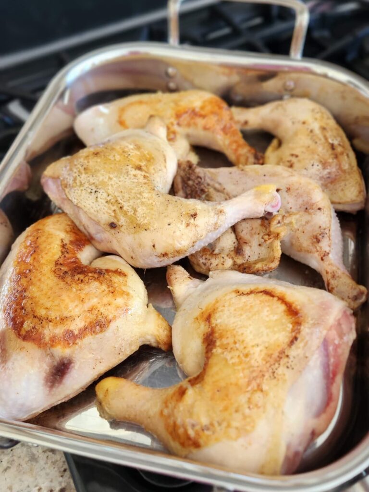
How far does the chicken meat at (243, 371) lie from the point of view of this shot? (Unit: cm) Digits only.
52.9
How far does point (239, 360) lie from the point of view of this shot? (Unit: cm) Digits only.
53.4
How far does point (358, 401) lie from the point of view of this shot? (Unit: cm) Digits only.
59.1
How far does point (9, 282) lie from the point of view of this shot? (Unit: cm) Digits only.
61.1
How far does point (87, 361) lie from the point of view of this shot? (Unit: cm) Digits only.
58.0
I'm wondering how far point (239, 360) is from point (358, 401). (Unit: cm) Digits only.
13.0
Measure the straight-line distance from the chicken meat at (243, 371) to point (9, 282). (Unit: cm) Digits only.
23.0
